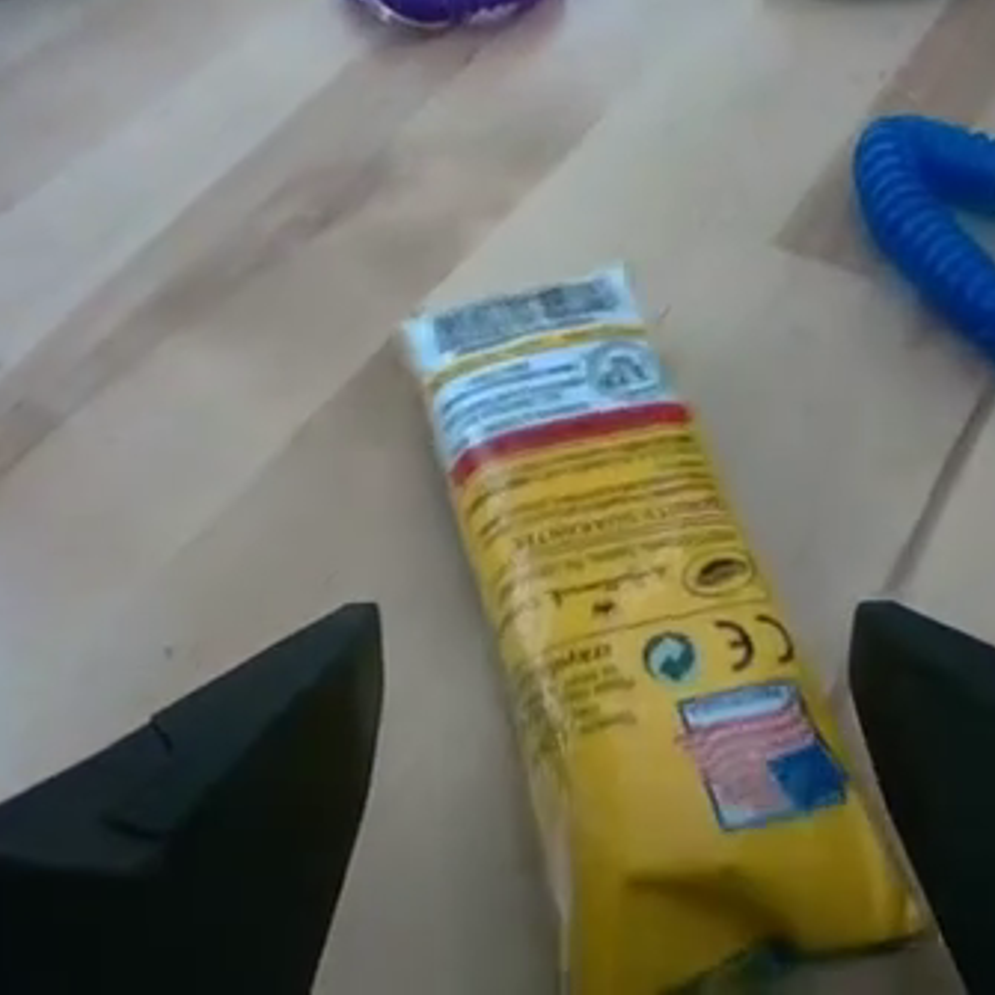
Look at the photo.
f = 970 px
Relative to the camera, the yellow rectangular pack @ (634, 666) sits at a depth of 9.9 centimeters.
